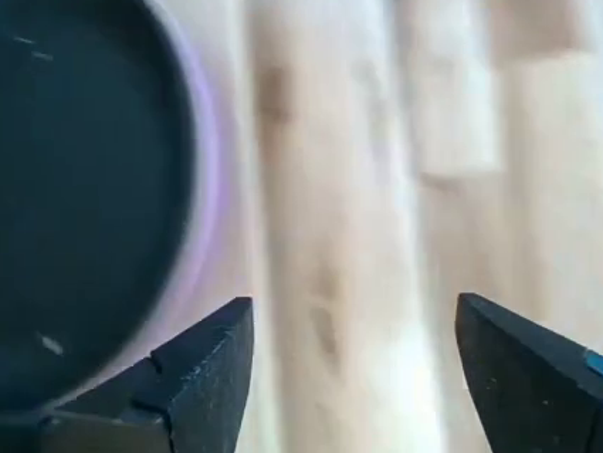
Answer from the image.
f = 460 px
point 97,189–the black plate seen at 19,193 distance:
0.042 metres.
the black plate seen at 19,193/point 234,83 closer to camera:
The black plate seen at 19,193.
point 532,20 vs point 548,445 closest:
Point 548,445.
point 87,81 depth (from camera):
0.203 metres.
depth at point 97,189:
0.203 metres.
